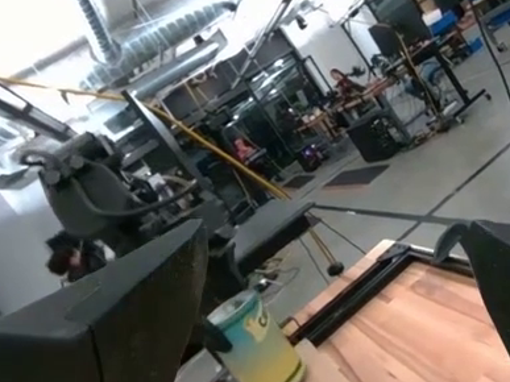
I need to line up with the can. How far sideways (inches)? Round it. Number only. Count right as positive. -> -2
how much further does the gripper need to advance to be level with the can
(Unit: inches) Round it. Number only. -> 9
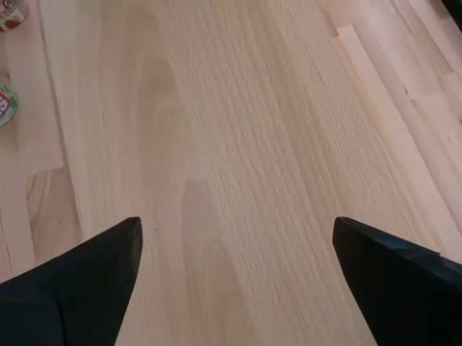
I need to line up with the small can at (7, 17). How far sideways (inches)? Round it. Number only. Use signs: + is right. -> -11
how much further does the gripper need to advance to be level with the small can at (7, 17)
(Unit: inches) Round it. Number only. -> 13
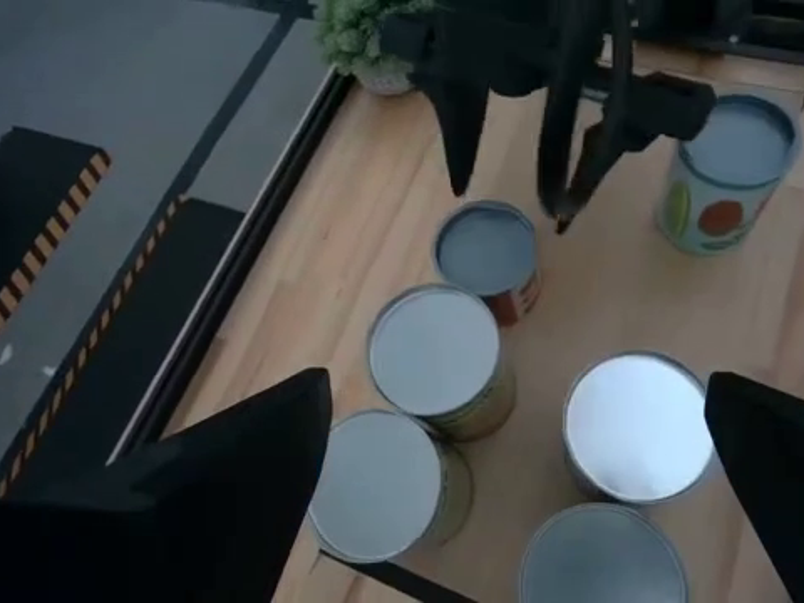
I need to line up with the silver-topped can at (635, 429). How far sideways (inches)? Round it. Number only. Positive means right. -> 2
how much further does the gripper need to advance to be level with the small blue-grey-topped can at (732, 164)
(Unit: inches) Round it. Number only. -> 8
